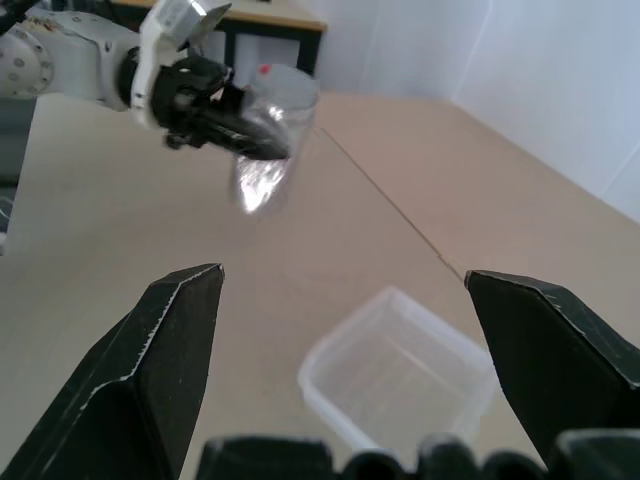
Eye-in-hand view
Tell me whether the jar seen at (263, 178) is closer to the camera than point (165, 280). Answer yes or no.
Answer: no
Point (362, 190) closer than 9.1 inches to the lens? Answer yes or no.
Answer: no
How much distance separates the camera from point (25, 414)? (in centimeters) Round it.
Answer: approximately 23 centimeters
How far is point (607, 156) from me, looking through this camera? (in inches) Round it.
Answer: approximately 24 inches
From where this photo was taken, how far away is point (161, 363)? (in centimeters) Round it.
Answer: approximately 6 centimeters
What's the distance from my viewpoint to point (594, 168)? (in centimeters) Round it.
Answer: approximately 64 centimeters
